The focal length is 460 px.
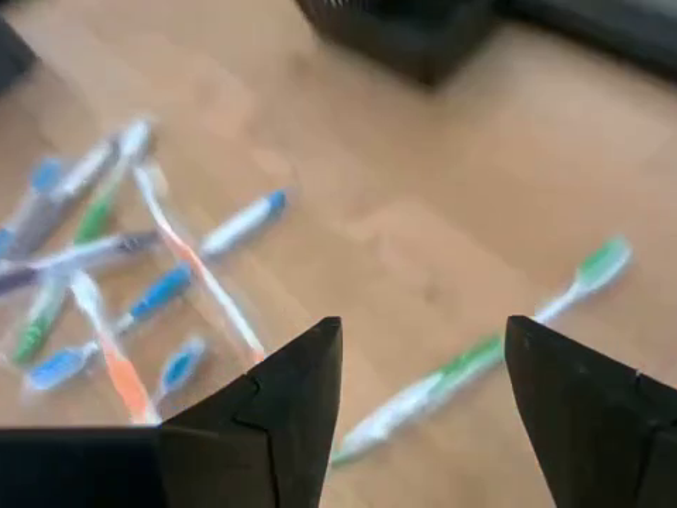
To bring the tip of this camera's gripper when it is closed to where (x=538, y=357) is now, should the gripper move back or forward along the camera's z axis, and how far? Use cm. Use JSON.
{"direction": "back", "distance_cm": 2.4}

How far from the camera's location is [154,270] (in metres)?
0.30

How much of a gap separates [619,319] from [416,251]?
0.360ft

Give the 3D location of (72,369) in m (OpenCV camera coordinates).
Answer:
(-0.157, 0.068, 0.283)

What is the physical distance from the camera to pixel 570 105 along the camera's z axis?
0.27m

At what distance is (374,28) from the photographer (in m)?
0.29

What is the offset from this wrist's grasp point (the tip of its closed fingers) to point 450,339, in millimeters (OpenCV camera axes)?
(38, 25, 122)

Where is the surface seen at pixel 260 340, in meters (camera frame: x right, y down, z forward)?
(-0.043, 0.049, 0.259)

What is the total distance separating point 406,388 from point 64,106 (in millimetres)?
382

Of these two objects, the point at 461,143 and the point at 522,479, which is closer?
the point at 522,479

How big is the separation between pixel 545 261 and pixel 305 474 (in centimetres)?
20.0

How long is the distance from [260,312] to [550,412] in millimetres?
206

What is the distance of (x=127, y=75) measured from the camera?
16.10 inches

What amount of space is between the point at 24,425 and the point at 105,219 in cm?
13.8

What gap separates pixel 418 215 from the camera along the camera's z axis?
26.9 centimetres

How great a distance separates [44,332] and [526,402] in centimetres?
30.8

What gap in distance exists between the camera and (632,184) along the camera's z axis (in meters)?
0.24

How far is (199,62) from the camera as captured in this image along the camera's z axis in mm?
392

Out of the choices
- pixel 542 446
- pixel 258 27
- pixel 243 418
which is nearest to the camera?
pixel 243 418

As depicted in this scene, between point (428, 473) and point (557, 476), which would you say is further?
point (428, 473)

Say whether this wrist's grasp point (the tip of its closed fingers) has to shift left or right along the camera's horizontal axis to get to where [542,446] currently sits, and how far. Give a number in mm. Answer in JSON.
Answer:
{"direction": "right", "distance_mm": 19}

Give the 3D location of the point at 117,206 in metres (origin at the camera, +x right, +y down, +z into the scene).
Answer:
(-0.157, -0.034, 0.339)

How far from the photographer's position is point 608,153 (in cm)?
25.2

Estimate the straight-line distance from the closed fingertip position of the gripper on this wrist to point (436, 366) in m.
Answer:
0.13

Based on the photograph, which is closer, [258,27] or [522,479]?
[522,479]

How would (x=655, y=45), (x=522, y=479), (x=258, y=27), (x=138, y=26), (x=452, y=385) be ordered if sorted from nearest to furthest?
(x=522, y=479), (x=452, y=385), (x=655, y=45), (x=258, y=27), (x=138, y=26)

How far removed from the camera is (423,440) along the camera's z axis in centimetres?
21.2
